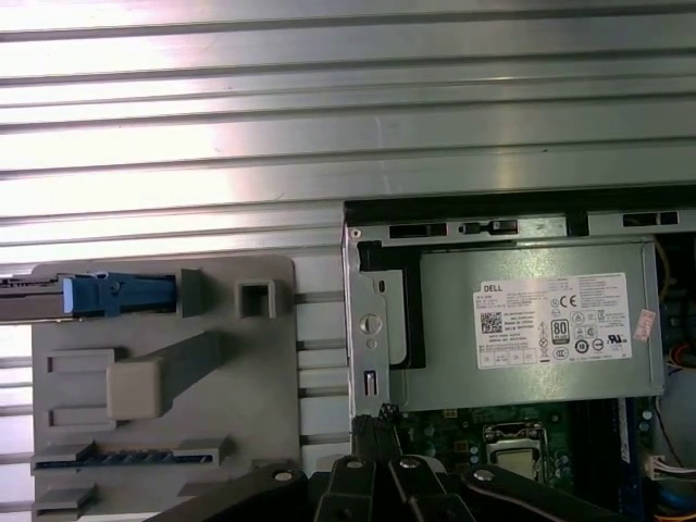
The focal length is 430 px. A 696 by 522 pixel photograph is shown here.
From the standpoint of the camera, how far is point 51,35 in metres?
0.367

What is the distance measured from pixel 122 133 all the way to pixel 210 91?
0.274ft

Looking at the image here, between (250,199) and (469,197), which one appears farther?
(250,199)

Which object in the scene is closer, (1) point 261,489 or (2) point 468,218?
(1) point 261,489

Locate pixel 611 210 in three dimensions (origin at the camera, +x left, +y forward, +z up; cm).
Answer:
(-12.4, 20.1, 2.6)

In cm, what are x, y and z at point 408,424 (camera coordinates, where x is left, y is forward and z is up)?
(-4.8, 34.5, -12.8)

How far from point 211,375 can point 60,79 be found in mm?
285

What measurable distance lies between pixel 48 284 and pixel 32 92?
0.254 m

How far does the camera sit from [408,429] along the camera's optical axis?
34.5 cm

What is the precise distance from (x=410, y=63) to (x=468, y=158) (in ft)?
0.317

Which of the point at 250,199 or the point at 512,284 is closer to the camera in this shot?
the point at 512,284

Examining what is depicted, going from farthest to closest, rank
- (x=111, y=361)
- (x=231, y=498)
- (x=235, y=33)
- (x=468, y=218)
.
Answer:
1. (x=235, y=33)
2. (x=111, y=361)
3. (x=468, y=218)
4. (x=231, y=498)

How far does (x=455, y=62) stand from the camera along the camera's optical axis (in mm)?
374

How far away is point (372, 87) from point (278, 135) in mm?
91

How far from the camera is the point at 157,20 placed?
1.208 feet

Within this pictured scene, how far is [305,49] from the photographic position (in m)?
0.371

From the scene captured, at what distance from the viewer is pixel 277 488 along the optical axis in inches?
3.87

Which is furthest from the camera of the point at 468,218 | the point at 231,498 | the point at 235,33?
the point at 235,33

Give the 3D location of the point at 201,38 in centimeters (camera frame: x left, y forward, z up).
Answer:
(12.7, 36.9, 19.7)

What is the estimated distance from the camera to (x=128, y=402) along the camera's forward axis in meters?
0.216

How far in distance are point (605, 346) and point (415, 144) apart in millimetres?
227

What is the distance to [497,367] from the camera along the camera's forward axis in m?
0.208

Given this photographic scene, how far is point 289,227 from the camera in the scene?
367mm
